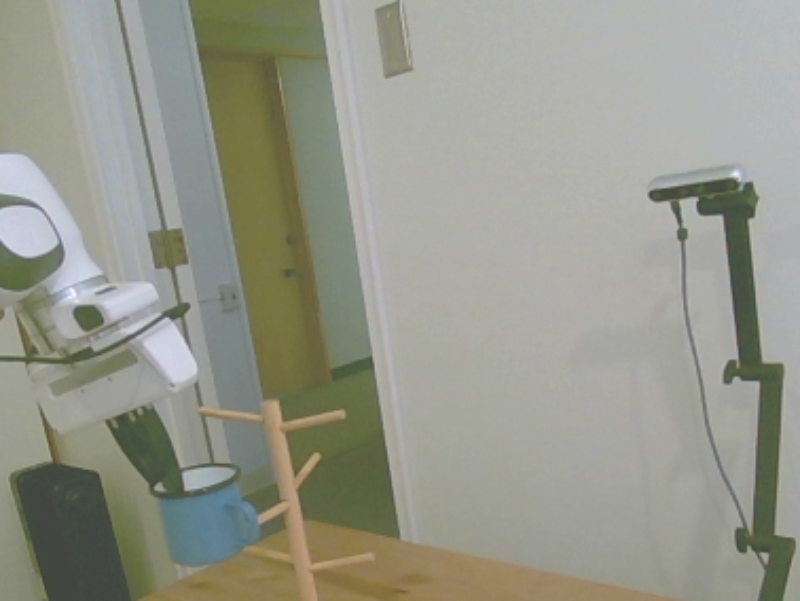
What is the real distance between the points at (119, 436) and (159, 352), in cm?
13.0
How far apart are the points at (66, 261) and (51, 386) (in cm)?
14.4
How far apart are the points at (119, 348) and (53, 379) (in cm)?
10.9
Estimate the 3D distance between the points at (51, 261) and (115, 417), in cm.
17.2
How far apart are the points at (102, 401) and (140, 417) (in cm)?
4.1
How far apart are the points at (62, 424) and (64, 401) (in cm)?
3.1
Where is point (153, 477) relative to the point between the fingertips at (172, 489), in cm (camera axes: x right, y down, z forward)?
-1.5, -1.4, -1.3
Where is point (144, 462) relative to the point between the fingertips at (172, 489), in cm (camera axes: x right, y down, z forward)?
-2.2, -2.9, -1.7
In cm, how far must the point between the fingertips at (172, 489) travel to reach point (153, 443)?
5.7
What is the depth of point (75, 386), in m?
0.822
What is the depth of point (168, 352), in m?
0.763
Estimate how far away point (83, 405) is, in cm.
82.8
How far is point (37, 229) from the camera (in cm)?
70.9
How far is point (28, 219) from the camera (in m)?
0.704
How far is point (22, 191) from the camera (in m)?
0.737
